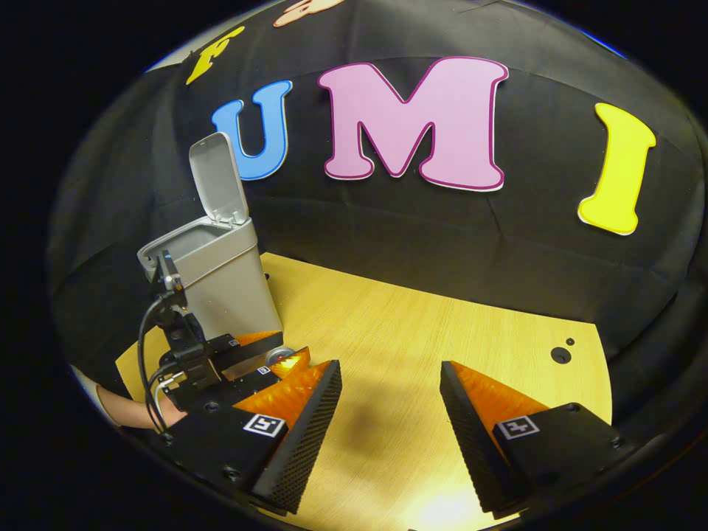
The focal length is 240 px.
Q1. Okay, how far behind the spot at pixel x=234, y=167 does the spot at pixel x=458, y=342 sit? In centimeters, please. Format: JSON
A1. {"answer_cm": 12.6}

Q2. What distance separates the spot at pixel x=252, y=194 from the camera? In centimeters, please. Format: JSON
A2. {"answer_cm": 65.1}

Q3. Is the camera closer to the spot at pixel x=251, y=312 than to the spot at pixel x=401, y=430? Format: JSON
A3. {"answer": false}

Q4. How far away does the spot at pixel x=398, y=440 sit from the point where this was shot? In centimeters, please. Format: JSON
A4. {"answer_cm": 27.0}

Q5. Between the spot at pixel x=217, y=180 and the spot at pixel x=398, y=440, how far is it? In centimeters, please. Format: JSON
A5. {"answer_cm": 60.2}

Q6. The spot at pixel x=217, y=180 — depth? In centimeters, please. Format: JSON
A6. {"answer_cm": 36.8}

